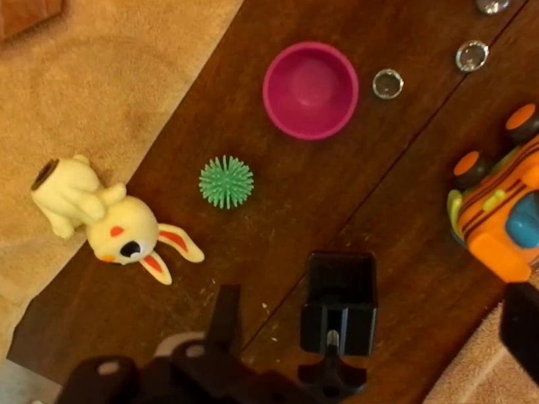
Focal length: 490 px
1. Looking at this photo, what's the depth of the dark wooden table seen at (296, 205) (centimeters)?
38.6 cm.
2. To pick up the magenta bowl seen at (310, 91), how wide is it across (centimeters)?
6.0 cm.
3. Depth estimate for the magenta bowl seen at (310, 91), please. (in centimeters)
33.1 cm.
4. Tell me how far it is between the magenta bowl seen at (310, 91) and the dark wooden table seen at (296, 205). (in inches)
3.6 in.
